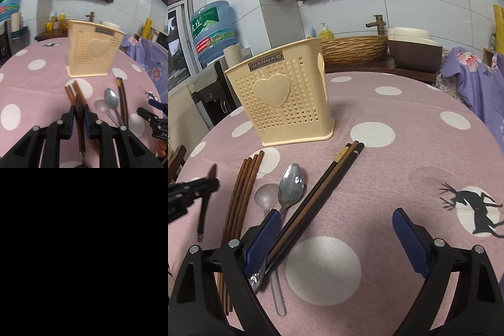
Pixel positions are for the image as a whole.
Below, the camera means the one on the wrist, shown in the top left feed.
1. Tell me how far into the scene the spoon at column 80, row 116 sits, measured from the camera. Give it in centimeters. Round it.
The spoon at column 80, row 116 sits about 11 cm away.
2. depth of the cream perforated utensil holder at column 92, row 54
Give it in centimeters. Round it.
Close to 19 cm.
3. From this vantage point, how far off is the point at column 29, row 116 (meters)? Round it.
The point at column 29, row 116 sits about 0.13 m away.
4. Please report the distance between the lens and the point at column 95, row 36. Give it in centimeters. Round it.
About 15 cm.
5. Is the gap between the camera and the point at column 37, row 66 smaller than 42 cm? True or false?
true
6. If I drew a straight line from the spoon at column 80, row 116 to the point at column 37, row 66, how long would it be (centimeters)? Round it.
That's roughly 24 cm.
